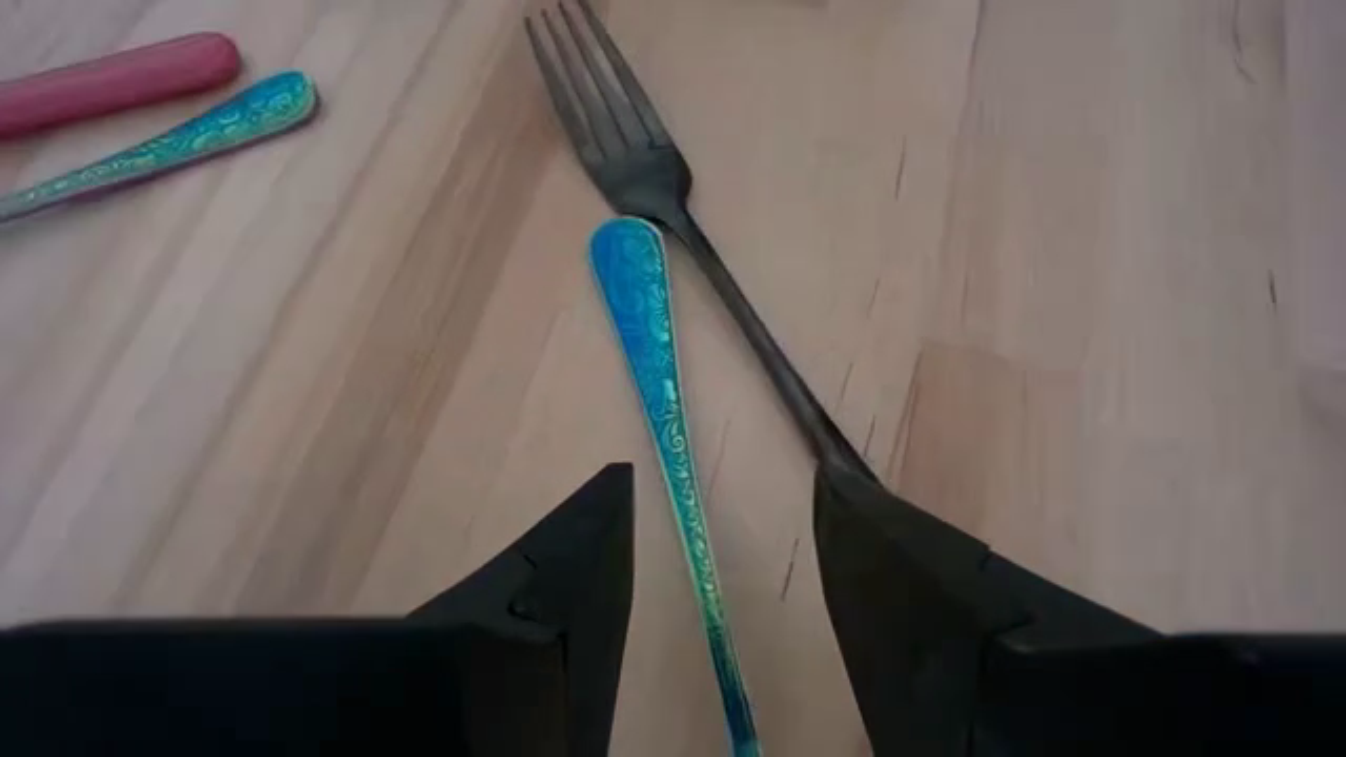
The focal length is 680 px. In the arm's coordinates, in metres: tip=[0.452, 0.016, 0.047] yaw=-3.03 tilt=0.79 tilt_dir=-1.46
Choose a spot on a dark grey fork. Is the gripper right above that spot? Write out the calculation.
Dark grey fork: at (634, 160)
Going straight down, the gripper lands at: (723, 562)
Offset right in the image ≈ -0.022 m
Offset up in the image ≈ 0.106 m
Image right, in the arm's axes = (cos(yaw), sin(yaw)) = (cos(-3.03), sin(-3.03)) = (-0.994, -0.111)
Image up, in the arm's axes = (-sin(yaw), cos(yaw)) = (0.111, -0.994)
Move = offset right · image right + offset up · image up = -0.022 · (-0.994, -0.111) + 0.106 · (0.111, -0.994) = (0.034, -0.103) m
New position = tip + move = (0.452, 0.016) + (0.034, -0.103) = (0.486, -0.087) m
Length of the move = √(0.034² + (-0.103)²) = 0.108 m
Lined up (within 0.02 m)? 0.108 ≥ 0.02, so no
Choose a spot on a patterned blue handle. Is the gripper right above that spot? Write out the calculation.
Patterned blue handle: at (623, 249)
Going straight down, the gripper lands at: (723, 562)
Offset right in the image ≈ -0.024 m
Offset up in the image ≈ 0.079 m
Image right, in the arm's axes = (cos(yaw), sin(yaw)) = (cos(-3.03), sin(-3.03)) = (-0.994, -0.111)
Image up, in the arm's axes = (-sin(yaw), cos(yaw)) = (0.111, -0.994)
Move = offset right · image right + offset up · image up = -0.024 · (-0.994, -0.111) + 0.079 · (0.111, -0.994) = (0.033, -0.076) m
New position = tip + move = (0.452, 0.016) + (0.033, -0.076) = (0.485, -0.060) m
Length of the move = √(0.033² + (-0.076)²) = 0.083 m
Lined up (within 0.02 m)? 0.083 ≥ 0.02, so no
